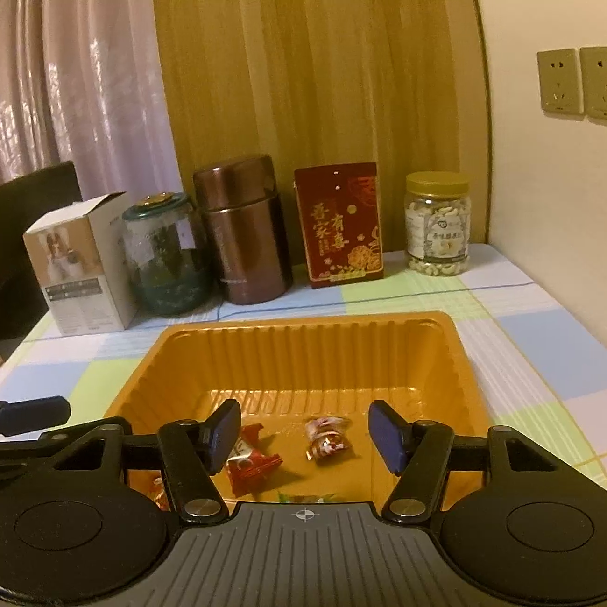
Checking: how far is the red triangular packet located at (x=252, y=459) from the orange plastic tray located at (x=305, y=321)?
0.128 m
Grasp planning: width of the red-and-white wrapped snack?
0.029 m
Can you tell me which is farther away, the orange plastic tray or the red-and-white wrapped snack?
the orange plastic tray
